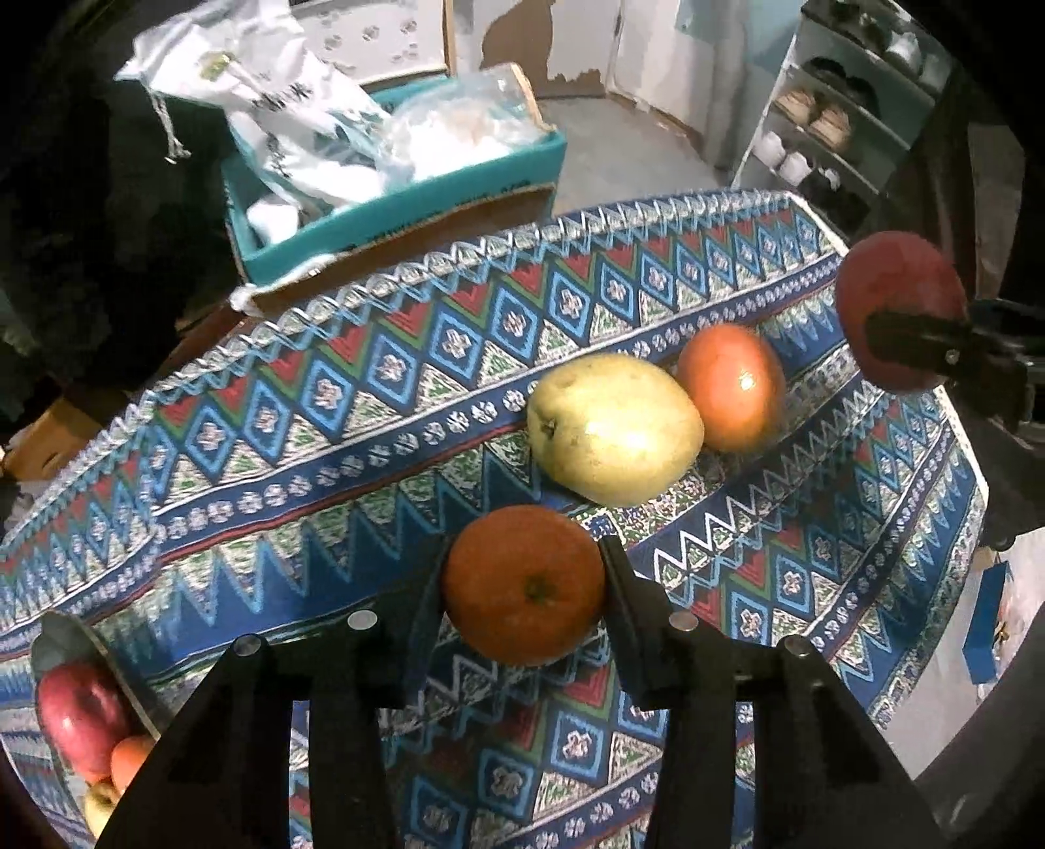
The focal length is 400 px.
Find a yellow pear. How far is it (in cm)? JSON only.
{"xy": [614, 432], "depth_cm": 14.0}
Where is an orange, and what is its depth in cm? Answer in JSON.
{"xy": [524, 576], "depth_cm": 9.0}
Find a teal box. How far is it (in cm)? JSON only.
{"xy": [350, 228], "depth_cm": 28.9}
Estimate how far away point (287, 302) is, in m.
0.311
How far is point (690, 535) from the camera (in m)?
0.190
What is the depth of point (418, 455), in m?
0.188
